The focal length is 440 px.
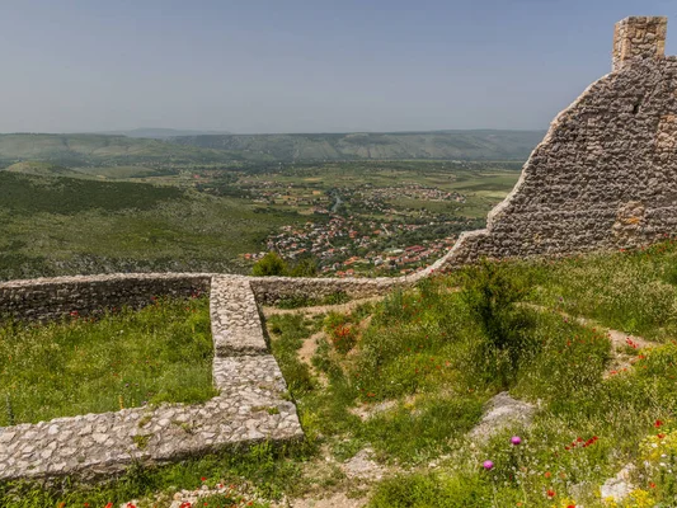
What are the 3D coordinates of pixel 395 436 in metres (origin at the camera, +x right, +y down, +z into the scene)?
(0.77, 2.47, 5.99)

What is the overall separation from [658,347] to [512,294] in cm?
217

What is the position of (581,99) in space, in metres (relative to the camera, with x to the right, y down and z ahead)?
(5.99, -3.81, 10.90)

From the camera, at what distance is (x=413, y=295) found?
10942 millimetres

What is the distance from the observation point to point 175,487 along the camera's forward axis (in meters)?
5.14

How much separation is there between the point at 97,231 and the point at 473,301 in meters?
54.0

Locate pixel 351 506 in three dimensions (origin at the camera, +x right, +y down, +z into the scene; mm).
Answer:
(140, 2776, 4862)

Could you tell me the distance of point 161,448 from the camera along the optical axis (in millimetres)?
5397

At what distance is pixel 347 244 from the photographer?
179 feet

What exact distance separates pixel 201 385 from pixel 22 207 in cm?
5975

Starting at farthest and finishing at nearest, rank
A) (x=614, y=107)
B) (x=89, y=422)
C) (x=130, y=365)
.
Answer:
(x=614, y=107) → (x=130, y=365) → (x=89, y=422)

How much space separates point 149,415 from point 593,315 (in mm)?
7807

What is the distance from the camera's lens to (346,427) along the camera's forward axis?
662 cm

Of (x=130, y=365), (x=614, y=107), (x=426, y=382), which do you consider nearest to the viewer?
(x=426, y=382)

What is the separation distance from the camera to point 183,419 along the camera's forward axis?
588 cm

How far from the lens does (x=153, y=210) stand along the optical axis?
65.6m

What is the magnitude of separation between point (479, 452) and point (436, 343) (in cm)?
331

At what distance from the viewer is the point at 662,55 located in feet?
35.2

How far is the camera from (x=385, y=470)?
5.42 meters

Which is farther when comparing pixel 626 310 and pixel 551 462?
pixel 626 310

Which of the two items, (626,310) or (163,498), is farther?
(626,310)

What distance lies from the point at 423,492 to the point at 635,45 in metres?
11.5

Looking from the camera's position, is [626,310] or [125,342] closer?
[626,310]
